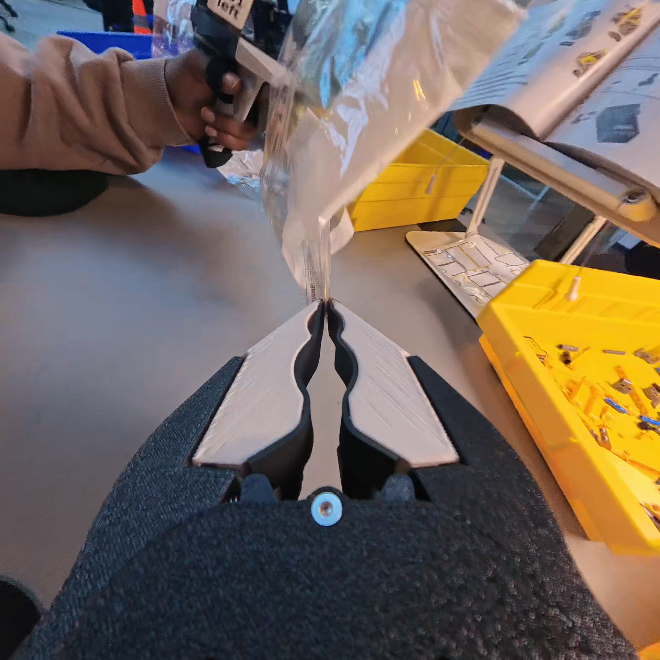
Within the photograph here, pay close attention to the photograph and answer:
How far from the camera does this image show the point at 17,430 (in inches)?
6.60

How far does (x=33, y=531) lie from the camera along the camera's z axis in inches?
5.57

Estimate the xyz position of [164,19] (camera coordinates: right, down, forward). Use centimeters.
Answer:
(-30.1, -56.5, 50.4)

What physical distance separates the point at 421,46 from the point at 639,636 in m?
0.334

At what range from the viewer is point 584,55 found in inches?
9.83

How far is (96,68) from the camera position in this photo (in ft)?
0.926

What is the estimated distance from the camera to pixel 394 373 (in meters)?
0.089

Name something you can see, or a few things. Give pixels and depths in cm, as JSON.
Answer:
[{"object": "yellow bins", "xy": [571, 410], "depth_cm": 20.9}, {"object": "booklet stand", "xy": [557, 167], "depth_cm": 26.6}]

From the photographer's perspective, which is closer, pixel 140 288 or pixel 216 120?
pixel 140 288

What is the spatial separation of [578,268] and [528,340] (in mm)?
87

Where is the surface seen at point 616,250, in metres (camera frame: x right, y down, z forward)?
(2.809, -0.784, 2.718)

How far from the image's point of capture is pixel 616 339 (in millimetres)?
344

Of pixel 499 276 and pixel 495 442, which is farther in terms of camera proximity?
pixel 499 276

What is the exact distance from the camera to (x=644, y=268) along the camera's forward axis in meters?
1.384

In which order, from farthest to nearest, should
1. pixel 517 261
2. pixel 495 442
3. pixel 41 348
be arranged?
pixel 517 261 > pixel 41 348 > pixel 495 442

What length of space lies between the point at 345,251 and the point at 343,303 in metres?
0.106

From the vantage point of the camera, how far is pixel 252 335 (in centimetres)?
25.4

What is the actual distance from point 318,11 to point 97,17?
265.71 inches
